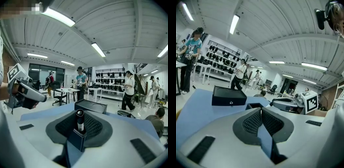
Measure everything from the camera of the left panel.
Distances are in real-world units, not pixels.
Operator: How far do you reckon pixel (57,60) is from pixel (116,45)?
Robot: about 4.03 meters
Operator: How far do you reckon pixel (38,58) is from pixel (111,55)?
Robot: about 5.24 meters
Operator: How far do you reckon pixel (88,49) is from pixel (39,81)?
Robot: about 3.91 meters
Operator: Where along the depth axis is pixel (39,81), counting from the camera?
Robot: about 2.83 meters
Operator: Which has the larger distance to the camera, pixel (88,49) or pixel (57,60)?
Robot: pixel (57,60)
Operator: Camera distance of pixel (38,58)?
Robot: about 2.75 meters
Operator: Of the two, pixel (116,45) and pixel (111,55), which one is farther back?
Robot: pixel (111,55)
